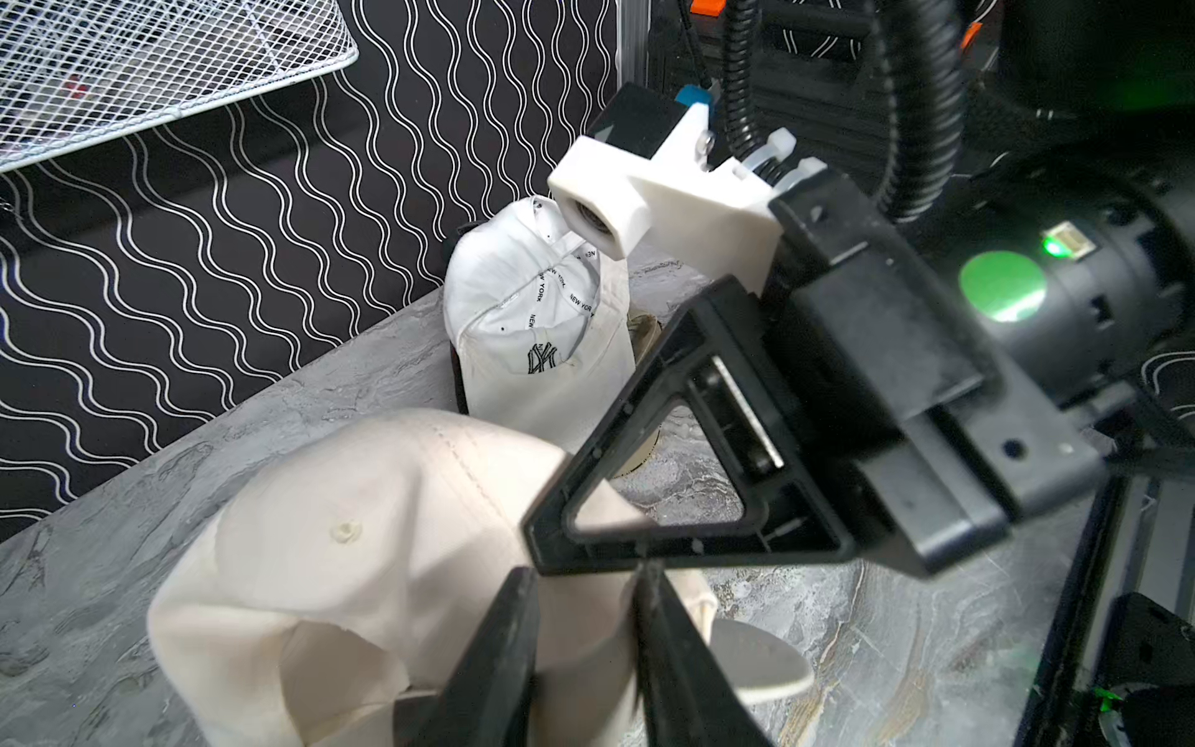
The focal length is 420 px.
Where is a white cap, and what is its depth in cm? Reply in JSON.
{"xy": [538, 337], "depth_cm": 39.7}
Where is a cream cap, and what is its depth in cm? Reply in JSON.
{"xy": [362, 550], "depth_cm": 12.4}
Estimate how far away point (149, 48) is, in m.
0.256
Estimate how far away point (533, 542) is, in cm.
11.9
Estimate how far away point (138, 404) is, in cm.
45.9
